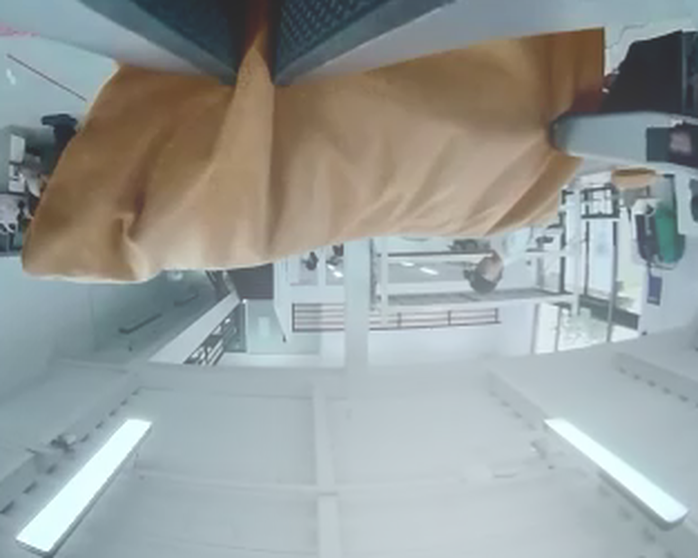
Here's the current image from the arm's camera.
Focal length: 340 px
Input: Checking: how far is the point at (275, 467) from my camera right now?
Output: Approx. 2.26 meters
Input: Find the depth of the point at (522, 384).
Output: Approx. 3.66 meters
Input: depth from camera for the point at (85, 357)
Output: Approx. 3.55 meters
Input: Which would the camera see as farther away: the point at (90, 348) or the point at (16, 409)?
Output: The point at (90, 348)
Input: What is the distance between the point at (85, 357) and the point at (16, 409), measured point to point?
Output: Approx. 1.45 meters
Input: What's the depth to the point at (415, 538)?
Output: Approx. 1.72 meters
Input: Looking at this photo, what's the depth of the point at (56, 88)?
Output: Approx. 1.63 meters
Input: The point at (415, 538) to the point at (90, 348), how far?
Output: Approx. 4.34 meters
